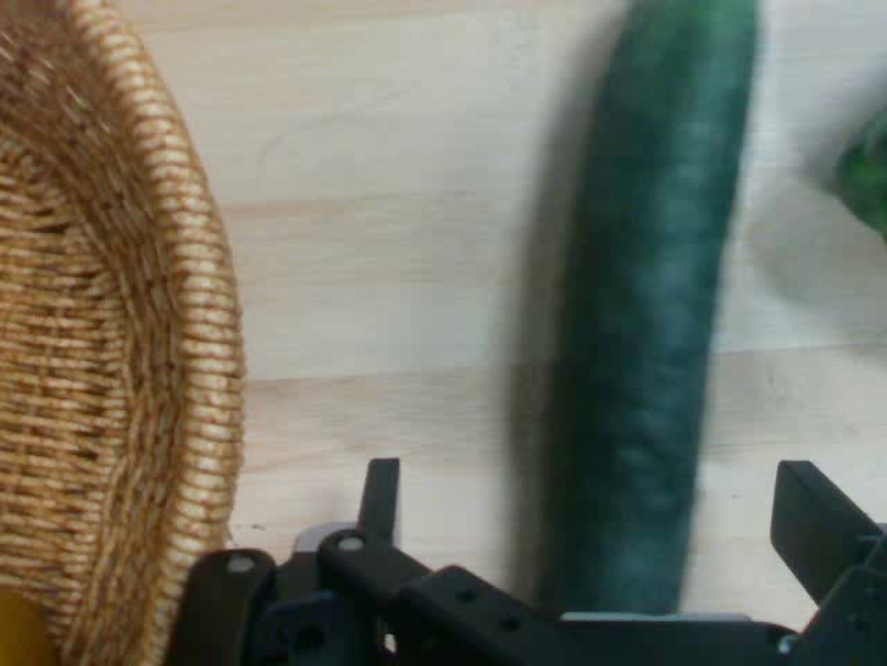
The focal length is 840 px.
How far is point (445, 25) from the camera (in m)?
0.23
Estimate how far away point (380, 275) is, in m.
0.22
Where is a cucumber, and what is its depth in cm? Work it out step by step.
Location: (652, 278)
Opposite edges: (563, 292), (714, 312)
Span in pixels = √((714 − 563)² + (312 − 292)²) = 152 px
Actual span ≈ 3.6 cm
Depth = focal length × actual span ÷ span in pixels = 840 × 3.6 ÷ 152 = 19.9 cm
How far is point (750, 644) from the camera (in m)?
0.10
